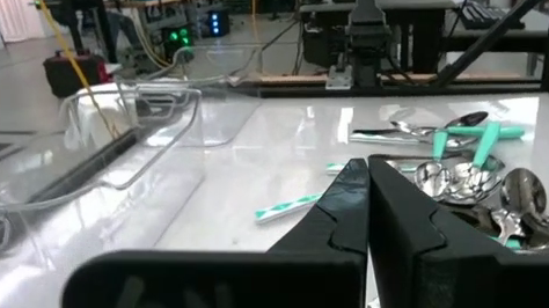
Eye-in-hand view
Left/right offset of the spoons at (476, 183) with respect to the end effector? No need to be exact. For the spoons at (476, 183): 16 centimeters right.
